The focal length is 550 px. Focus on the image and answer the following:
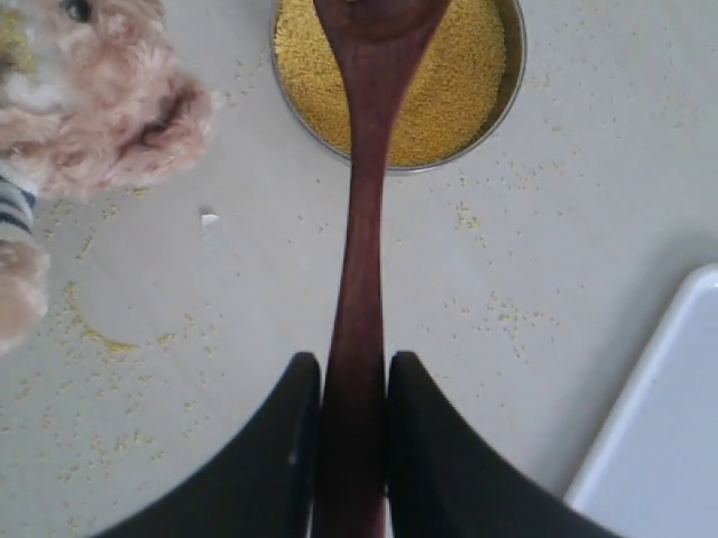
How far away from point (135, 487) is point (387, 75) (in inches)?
12.42

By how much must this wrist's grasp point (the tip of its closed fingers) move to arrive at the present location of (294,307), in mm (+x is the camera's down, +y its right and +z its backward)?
(8, -39, -231)

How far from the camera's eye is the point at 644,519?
36.0 centimetres

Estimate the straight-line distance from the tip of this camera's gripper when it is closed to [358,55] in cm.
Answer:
7.4

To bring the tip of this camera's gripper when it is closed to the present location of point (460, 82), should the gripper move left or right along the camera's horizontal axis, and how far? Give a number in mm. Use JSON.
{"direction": "right", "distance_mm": 61}

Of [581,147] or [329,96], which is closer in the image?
[329,96]

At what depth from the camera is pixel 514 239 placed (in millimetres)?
367

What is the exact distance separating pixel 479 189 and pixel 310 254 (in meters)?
0.120

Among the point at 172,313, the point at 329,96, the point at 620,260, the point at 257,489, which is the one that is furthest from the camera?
the point at 620,260

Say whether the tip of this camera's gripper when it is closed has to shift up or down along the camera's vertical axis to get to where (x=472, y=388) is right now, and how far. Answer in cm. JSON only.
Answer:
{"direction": "down", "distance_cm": 6.1}

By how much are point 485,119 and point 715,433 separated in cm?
26.0

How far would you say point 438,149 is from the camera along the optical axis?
1.043 ft

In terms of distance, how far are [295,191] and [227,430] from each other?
155 millimetres

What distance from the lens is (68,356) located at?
0.337 metres

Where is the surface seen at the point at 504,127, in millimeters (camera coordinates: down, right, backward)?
(-79, 99, -371)

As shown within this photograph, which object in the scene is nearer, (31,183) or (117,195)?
(31,183)

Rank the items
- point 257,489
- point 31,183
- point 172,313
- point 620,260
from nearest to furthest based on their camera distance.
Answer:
point 257,489, point 31,183, point 172,313, point 620,260

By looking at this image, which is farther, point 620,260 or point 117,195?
point 620,260

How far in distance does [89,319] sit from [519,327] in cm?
27.1

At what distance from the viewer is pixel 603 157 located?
1.233 feet

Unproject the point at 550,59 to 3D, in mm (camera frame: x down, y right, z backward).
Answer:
(-125, 131, -377)

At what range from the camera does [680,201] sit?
379 millimetres

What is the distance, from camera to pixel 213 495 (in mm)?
67

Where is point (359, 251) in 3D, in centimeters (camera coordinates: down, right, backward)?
(0.1, 0.1, -10.6)

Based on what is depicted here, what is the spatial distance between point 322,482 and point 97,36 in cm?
20.6

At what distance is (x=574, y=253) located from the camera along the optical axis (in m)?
0.370

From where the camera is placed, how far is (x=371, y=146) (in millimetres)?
114
